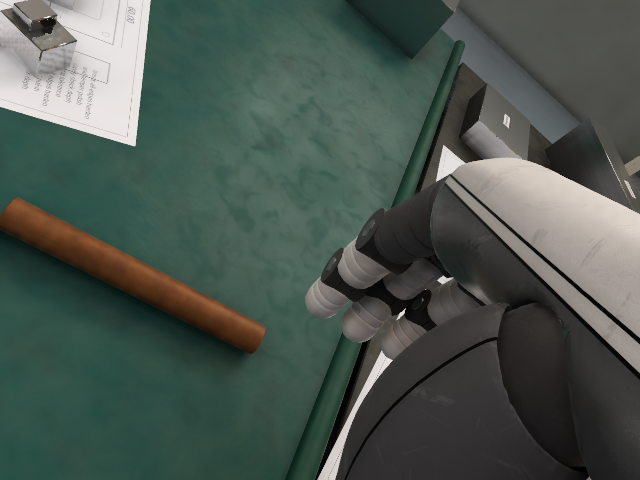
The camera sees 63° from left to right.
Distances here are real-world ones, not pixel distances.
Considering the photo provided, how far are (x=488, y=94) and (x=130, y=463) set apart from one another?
34.83 inches

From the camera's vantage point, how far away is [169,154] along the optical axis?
52.1 cm

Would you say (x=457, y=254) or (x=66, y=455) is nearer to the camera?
(x=457, y=254)

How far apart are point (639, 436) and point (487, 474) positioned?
0.030 meters

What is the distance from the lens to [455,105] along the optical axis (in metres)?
1.001

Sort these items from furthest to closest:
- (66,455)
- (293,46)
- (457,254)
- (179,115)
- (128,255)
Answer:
(293,46), (179,115), (128,255), (66,455), (457,254)

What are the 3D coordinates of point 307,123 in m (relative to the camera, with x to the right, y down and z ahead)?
(-0.016, -0.152, 0.675)

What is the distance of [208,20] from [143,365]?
1.523 ft

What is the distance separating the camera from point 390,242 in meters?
0.210

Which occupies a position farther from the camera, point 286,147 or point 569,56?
point 569,56

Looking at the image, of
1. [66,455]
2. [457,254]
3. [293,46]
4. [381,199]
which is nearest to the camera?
[457,254]

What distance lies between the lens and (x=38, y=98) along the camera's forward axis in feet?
1.540

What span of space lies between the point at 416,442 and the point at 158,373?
1.123 feet

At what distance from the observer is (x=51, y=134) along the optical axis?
0.458 metres

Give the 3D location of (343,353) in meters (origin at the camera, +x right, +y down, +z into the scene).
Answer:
(0.023, 0.110, 0.504)

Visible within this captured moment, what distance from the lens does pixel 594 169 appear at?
1019 millimetres

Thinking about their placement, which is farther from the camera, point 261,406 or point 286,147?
point 286,147

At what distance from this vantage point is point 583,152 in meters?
1.051

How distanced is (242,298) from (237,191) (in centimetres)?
12.4

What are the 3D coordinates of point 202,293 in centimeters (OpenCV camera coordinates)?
(-9.8, 4.5, 43.5)

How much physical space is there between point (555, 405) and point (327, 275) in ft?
0.551

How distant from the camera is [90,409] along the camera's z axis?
36.6cm

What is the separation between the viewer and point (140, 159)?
0.498 meters
